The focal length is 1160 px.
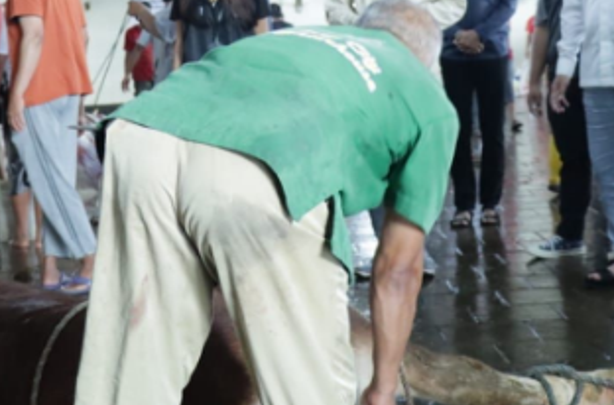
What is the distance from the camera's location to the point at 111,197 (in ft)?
7.09

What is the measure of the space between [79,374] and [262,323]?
37 centimetres

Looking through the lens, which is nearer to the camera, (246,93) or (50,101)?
(246,93)

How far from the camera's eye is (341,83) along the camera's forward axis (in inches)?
86.4

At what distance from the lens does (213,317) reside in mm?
2644

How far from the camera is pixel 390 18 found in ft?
8.31

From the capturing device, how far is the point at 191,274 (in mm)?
2170

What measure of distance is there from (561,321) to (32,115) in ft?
8.31

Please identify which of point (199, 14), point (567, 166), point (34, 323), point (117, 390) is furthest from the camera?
point (567, 166)

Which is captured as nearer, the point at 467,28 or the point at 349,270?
the point at 349,270

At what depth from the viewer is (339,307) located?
2187mm

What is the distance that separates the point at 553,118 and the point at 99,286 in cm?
466

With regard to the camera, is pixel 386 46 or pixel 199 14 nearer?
pixel 386 46

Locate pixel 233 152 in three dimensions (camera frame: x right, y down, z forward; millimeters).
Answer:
(-134, -91, 2097)

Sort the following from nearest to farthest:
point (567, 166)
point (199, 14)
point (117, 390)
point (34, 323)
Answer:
point (117, 390), point (34, 323), point (199, 14), point (567, 166)

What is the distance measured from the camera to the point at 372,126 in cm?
221

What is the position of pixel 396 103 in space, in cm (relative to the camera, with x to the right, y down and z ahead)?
(17, -19, 223)

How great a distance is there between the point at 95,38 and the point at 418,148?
66.4 ft

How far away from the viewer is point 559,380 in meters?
3.36

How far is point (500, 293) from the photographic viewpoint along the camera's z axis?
5372 mm

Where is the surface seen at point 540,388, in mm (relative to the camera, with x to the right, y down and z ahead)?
(631, 508, 3272)

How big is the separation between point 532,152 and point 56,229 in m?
7.54

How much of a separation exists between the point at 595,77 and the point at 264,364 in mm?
3586
